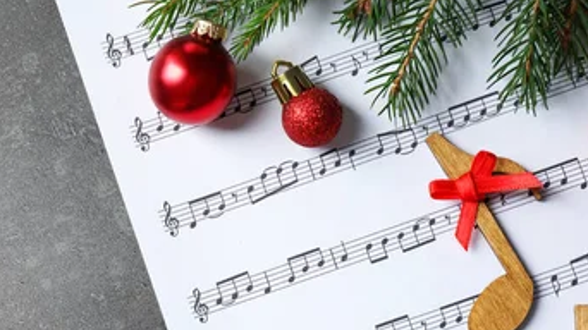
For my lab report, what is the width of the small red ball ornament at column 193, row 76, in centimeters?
roughly 3.0 centimeters

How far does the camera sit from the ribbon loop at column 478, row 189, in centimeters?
52.8 centimeters or so.

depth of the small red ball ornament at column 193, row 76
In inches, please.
Depth: 20.2 inches.

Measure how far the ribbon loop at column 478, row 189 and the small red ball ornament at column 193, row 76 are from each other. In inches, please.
4.2 inches

